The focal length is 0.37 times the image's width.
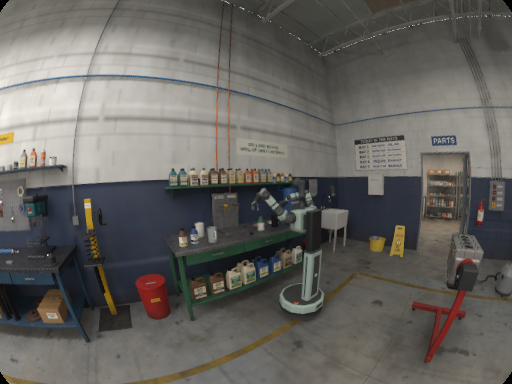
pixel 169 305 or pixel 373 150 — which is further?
pixel 373 150

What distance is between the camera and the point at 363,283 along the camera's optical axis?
2.294 m

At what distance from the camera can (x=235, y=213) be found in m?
2.737

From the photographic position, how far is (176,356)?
1.156 m

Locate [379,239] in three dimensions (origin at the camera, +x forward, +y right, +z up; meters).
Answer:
(3.511, 2.768, -1.065)

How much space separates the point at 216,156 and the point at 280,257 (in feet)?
5.718

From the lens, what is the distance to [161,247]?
2.164 meters

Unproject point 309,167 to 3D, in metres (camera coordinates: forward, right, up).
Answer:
(3.874, 1.136, 0.520)

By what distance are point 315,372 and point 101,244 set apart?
2603 millimetres

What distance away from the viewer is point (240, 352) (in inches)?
51.22

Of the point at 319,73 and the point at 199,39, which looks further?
the point at 319,73

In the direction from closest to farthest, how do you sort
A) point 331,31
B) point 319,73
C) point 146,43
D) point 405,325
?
point 405,325
point 146,43
point 331,31
point 319,73

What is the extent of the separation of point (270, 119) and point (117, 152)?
2506 mm

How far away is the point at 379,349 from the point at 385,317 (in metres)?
0.529

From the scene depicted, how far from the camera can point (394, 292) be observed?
186.1 centimetres

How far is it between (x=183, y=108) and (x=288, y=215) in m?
1.947

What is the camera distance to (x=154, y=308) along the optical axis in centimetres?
163.0

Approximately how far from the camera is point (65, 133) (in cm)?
133.8

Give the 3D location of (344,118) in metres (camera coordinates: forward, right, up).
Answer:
(4.295, 2.308, 1.917)

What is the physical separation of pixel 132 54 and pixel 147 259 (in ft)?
9.187

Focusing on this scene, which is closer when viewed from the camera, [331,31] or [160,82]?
[160,82]

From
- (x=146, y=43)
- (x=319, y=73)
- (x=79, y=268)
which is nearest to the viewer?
(x=79, y=268)

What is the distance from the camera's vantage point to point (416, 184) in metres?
2.985
